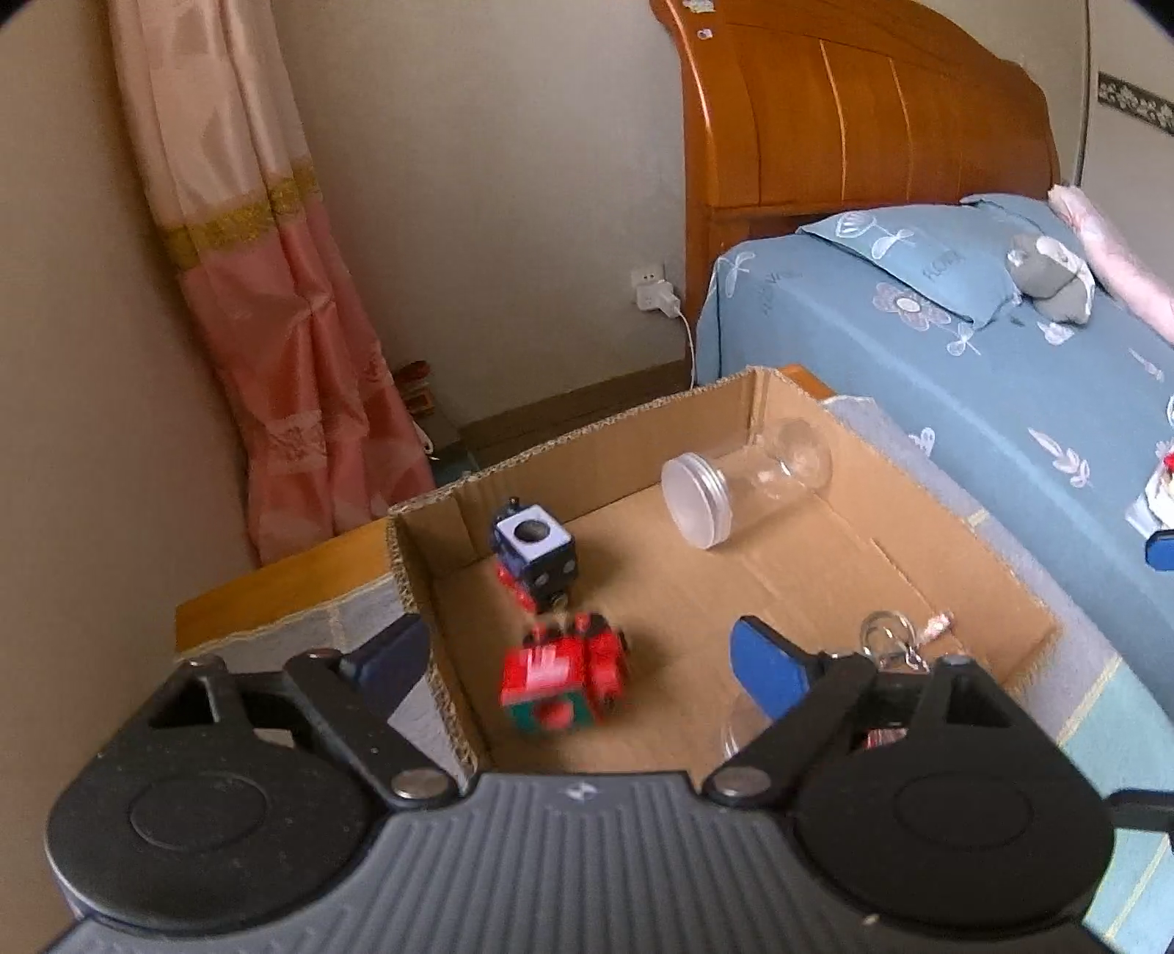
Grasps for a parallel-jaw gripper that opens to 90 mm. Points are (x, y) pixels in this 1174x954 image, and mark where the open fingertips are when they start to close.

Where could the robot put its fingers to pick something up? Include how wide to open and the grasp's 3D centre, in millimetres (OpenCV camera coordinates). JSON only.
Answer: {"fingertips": [[647, 489], [750, 531]], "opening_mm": 67, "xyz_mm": [67, 10, 308]}

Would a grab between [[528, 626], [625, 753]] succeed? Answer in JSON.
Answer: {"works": false, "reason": "blocked"}

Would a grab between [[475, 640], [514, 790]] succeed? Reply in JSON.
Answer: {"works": false, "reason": "slips"}

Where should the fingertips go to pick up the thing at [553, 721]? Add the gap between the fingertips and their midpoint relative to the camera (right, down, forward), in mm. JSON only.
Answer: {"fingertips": [[489, 707], [654, 661]], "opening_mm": 82, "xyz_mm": [-4, 91, 248]}

